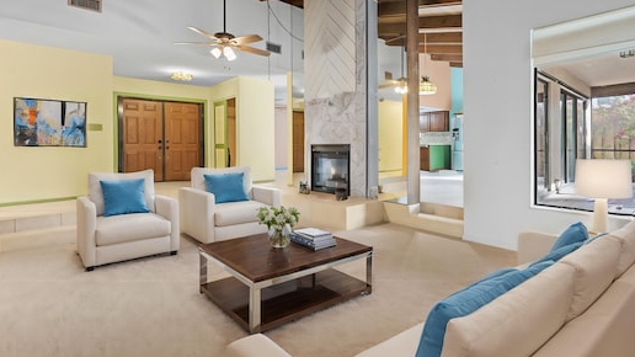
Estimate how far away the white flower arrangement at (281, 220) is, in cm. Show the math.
Edges: (256, 215), (299, 219)
Real span ≈ 32.8 cm
Span in the image = √((299 - 256)² + (219 - 215)²) = 43 px
Focal length ≈ 390 px
Depth = focal length · real span / span in the image = 390 · 32.8 / 43 = 297.5 cm
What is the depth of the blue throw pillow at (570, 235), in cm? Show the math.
Edges: (551, 248), (588, 236)
Real span ≈ 19.3 cm
Span in the image = √((588 - 551)² + (248 - 236)²) = 39 px
Depth = focal length · real span / span in the image = 390 · 19.3 / 39 = 193.0 cm
